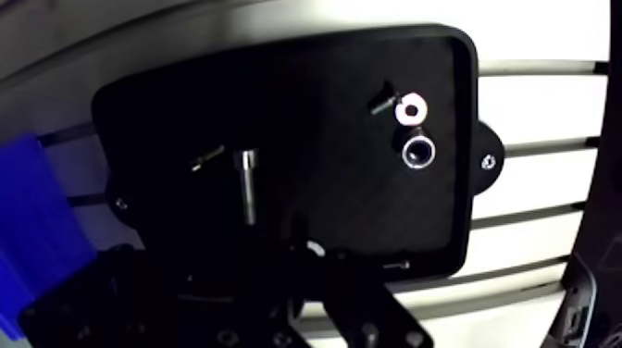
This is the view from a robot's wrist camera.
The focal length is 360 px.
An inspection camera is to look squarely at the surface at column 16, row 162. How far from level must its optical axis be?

Roughly 2°

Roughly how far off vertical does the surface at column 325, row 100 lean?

Roughly 90°

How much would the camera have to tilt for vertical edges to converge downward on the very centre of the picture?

Roughly 27°

